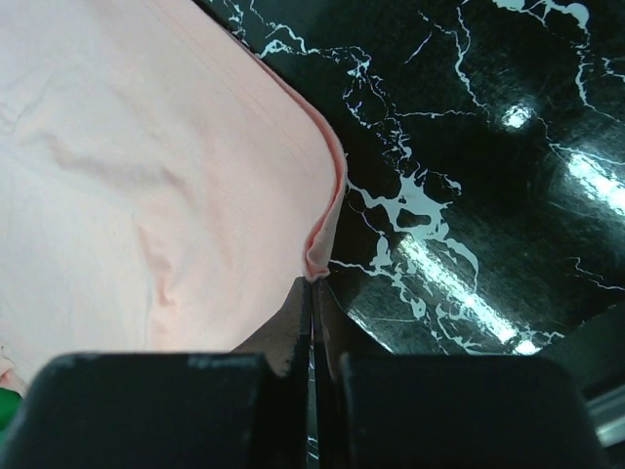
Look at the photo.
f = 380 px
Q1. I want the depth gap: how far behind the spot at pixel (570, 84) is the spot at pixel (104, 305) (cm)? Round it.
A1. 23

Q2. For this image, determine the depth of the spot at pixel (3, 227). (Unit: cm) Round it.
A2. 44

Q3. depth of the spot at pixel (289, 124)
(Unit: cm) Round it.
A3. 21

